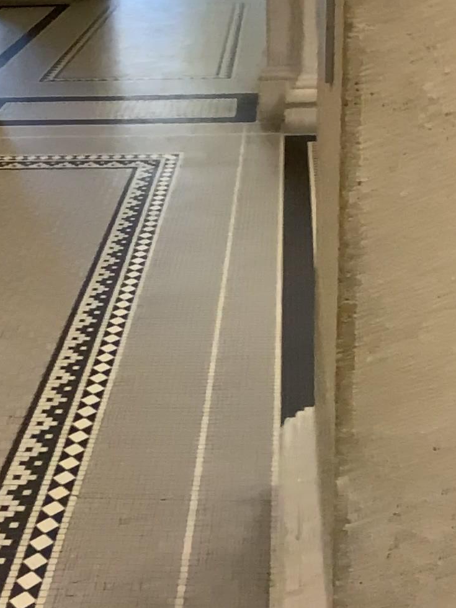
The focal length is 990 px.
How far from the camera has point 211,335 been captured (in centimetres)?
320

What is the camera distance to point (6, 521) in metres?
2.37

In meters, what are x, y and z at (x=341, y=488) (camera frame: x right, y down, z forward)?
(0.16, 0.25, 1.35)

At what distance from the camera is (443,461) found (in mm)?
1316

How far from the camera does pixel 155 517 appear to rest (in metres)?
2.37

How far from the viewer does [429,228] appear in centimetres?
117

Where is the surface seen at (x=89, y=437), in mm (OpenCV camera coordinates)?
(-377, 366, 2686)

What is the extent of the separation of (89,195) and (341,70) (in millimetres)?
3350

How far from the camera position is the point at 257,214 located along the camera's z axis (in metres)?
4.09

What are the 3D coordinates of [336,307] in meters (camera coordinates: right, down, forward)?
(0.14, 0.00, 1.23)

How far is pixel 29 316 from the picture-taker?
11.0ft

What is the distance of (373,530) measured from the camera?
1.38 metres

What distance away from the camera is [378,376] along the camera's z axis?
126 cm
